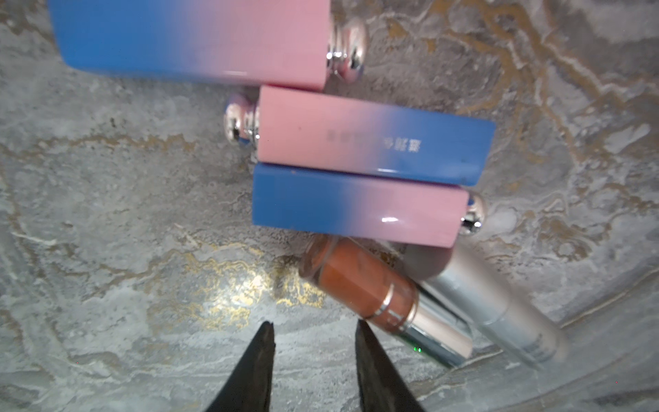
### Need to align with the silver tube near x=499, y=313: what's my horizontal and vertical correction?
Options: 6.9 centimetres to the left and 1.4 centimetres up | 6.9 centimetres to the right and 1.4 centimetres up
6.9 centimetres to the right and 1.4 centimetres up

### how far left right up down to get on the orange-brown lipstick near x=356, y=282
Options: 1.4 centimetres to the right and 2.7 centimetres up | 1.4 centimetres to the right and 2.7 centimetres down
1.4 centimetres to the right and 2.7 centimetres up

